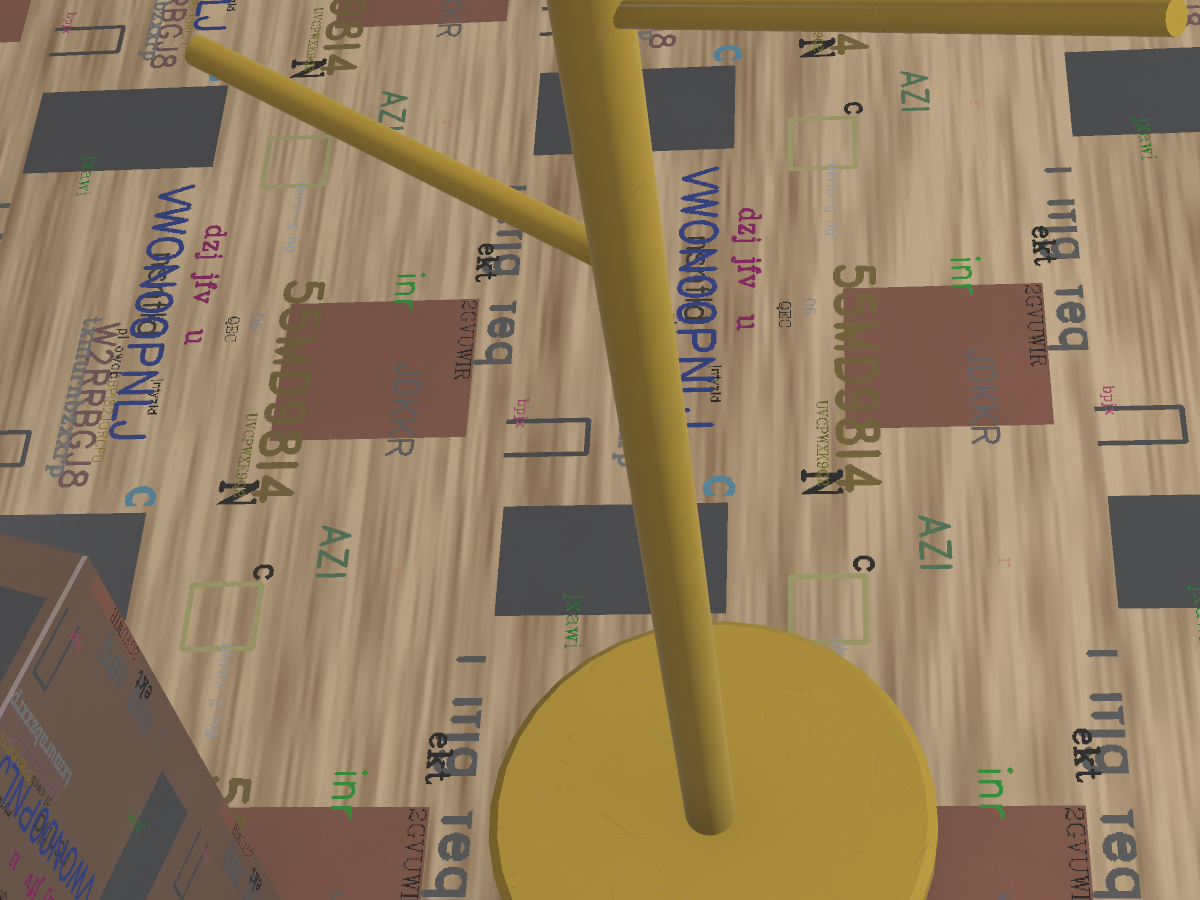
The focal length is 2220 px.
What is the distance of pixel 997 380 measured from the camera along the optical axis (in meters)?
0.758

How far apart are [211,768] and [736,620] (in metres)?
0.174

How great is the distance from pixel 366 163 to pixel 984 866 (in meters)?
0.361

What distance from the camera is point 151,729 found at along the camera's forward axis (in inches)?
22.20

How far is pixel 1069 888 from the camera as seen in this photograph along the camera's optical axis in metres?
0.653

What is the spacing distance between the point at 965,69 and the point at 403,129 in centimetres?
21.5

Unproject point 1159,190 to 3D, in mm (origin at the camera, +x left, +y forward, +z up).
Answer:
(-201, 797, 93)

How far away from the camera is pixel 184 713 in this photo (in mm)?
717

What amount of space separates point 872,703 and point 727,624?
0.053 m

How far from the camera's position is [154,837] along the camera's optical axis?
1.902 ft

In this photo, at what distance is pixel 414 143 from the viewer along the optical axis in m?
0.471

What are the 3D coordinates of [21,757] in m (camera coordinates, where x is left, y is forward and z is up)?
(0.131, 0.503, -0.070)

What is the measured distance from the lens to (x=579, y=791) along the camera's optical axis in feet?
2.203

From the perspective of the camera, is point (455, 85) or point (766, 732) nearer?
point (766, 732)

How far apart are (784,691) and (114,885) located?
0.220 metres

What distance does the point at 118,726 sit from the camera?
0.546 meters

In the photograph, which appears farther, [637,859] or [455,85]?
[455,85]

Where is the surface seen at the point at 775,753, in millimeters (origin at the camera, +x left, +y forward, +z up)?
(-53, 672, -92)

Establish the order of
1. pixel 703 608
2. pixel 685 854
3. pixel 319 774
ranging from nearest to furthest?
pixel 703 608
pixel 685 854
pixel 319 774

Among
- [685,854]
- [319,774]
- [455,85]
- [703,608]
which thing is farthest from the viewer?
[455,85]

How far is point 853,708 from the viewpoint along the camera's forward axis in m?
0.678

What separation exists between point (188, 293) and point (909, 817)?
0.336 metres
